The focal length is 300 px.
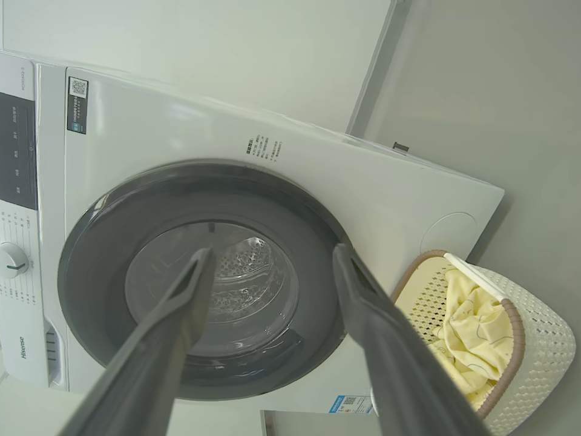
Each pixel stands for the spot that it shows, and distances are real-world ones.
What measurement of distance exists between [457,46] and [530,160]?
0.414m

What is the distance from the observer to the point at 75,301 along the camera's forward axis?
430 mm

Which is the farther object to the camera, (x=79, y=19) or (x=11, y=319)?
(x=79, y=19)

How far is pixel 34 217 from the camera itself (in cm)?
40.1

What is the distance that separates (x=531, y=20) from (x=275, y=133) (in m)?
0.561

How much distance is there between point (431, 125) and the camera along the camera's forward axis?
0.786 m

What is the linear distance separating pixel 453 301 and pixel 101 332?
22.40 inches

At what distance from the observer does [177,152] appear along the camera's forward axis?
0.395 metres

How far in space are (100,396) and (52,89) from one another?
42.5 centimetres

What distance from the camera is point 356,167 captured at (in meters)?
0.442

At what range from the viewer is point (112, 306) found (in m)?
0.468

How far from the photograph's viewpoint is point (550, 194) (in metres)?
0.465

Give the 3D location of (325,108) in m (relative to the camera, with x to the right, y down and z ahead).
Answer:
(0.117, -0.369, 1.018)

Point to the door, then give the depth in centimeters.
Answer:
(95, 273), 42.5 centimeters

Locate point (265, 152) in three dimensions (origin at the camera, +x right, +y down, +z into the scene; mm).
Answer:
(-34, -90, 412)

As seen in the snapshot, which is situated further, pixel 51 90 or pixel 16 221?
pixel 16 221

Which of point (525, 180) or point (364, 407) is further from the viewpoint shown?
point (364, 407)

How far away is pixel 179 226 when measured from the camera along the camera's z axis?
42.6cm
